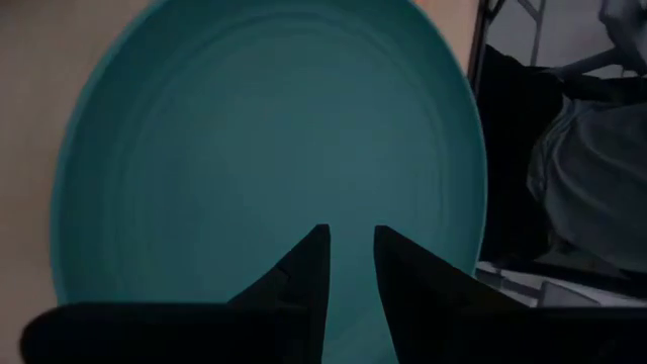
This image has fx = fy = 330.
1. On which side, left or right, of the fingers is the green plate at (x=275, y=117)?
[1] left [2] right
[1]
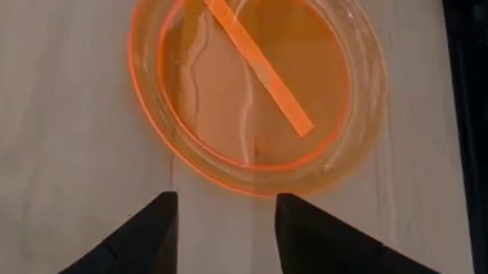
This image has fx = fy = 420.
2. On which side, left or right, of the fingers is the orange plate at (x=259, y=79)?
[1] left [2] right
[2]
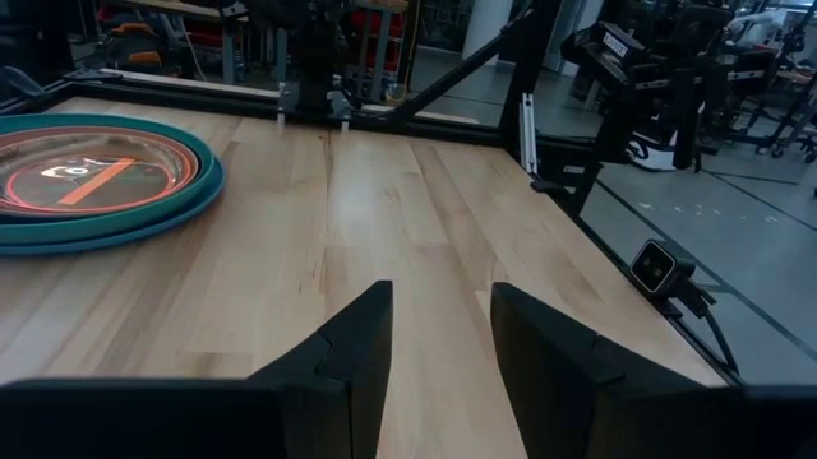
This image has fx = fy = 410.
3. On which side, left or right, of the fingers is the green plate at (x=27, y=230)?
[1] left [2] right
[1]
